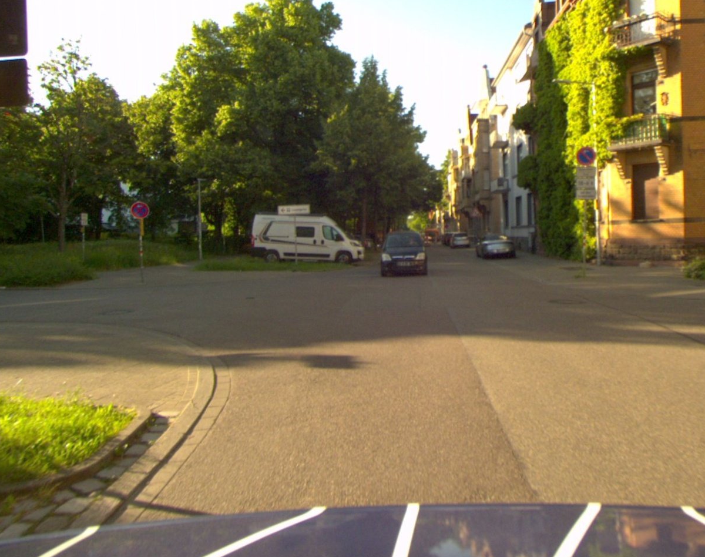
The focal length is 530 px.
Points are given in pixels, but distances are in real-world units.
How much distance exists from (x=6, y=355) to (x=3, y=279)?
45.7 ft

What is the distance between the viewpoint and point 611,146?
1814 cm

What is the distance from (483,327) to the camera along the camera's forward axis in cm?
892

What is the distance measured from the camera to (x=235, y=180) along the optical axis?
30711mm

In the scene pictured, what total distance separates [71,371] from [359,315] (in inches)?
201

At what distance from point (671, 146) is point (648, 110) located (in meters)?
3.80

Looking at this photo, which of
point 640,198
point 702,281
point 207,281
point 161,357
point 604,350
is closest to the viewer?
point 604,350

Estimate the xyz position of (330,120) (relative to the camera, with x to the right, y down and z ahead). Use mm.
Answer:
(-1215, -9796, 32834)

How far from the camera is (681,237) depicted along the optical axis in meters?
17.2

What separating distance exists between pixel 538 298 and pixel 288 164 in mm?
24128

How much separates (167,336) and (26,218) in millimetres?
17092

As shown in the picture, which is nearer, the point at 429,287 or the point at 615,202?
the point at 429,287

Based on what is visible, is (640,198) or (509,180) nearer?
(640,198)

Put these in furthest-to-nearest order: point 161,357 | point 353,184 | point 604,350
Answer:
1. point 353,184
2. point 161,357
3. point 604,350

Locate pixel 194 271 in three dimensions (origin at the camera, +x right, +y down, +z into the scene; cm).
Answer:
(-678, -39, 2461)

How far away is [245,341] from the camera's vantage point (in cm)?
902

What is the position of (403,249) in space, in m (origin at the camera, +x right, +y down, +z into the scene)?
(1.90, -1.06, 18.83)

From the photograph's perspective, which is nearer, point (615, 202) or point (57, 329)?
point (57, 329)

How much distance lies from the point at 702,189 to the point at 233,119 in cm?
2383

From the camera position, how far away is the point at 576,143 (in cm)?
2123

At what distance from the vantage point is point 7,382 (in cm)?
702

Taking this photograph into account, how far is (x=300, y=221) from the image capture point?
2619 cm

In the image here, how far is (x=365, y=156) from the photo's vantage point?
90.7ft
